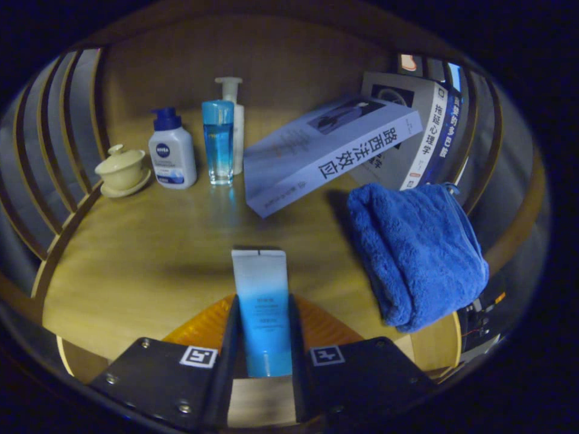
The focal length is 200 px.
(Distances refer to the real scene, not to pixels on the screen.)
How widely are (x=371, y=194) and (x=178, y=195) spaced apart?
0.249 meters

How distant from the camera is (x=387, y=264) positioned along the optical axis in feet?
0.507

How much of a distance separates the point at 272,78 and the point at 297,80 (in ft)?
0.130

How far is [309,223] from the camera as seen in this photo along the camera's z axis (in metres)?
0.240

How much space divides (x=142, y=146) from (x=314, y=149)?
0.966ft

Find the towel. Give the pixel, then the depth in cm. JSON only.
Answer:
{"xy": [416, 253], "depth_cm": 13.9}

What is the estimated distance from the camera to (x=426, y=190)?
22.4 centimetres

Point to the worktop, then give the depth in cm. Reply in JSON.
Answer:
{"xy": [148, 253], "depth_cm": 16.4}

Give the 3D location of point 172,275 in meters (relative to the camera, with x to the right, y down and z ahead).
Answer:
(-0.107, 0.062, 0.153)

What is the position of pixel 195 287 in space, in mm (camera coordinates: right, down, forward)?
(-81, 71, 148)

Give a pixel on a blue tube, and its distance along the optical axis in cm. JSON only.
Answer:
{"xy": [262, 308], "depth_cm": 11.6}

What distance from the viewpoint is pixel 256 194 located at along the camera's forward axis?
8.32 inches

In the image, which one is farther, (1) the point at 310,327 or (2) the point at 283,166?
(2) the point at 283,166

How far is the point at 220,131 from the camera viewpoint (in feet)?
0.724

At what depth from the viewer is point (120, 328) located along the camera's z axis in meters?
0.092

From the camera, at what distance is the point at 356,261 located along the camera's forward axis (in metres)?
0.200

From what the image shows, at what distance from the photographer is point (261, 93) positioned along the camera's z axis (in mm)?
256

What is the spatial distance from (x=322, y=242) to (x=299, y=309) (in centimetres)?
11.5

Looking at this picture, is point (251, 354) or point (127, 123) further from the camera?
point (127, 123)

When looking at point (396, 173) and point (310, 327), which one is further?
point (396, 173)
